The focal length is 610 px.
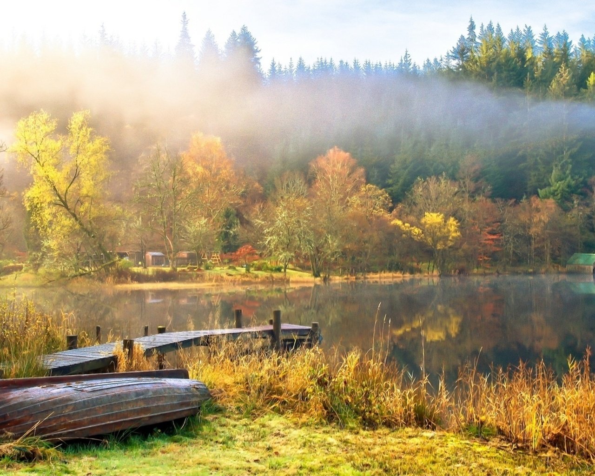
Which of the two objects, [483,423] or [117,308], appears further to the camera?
[117,308]

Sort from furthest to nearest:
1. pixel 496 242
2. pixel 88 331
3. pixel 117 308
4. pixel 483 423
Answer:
1. pixel 496 242
2. pixel 117 308
3. pixel 88 331
4. pixel 483 423

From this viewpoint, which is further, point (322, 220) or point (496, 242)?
point (496, 242)

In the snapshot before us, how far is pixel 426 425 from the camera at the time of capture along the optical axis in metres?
7.02

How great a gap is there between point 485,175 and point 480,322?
4574cm

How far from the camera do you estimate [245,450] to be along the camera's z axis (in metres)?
5.82

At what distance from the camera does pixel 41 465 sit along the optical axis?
15.8 ft

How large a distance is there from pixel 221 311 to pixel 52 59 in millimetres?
55613

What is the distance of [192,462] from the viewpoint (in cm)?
527

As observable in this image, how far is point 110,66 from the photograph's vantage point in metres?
70.1

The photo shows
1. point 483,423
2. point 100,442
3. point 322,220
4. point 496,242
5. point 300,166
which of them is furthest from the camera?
point 300,166

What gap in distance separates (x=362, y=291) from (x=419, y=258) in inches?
673

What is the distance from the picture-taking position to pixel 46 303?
23.5 m

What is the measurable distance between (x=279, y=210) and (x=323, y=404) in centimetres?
3507

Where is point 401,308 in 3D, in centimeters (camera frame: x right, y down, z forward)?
(409, 277, 2406)

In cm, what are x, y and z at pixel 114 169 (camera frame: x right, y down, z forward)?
(-1643, -610, 5478)

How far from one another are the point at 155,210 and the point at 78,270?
7.70 metres

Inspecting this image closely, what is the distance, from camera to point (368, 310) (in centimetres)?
2300

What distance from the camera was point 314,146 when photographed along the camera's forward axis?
67438mm

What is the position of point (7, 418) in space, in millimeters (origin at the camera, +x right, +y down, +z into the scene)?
(-2437, 1512, 5133)

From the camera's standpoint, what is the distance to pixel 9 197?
42375 millimetres

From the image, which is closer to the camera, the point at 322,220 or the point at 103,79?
the point at 322,220

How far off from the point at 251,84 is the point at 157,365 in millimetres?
71067
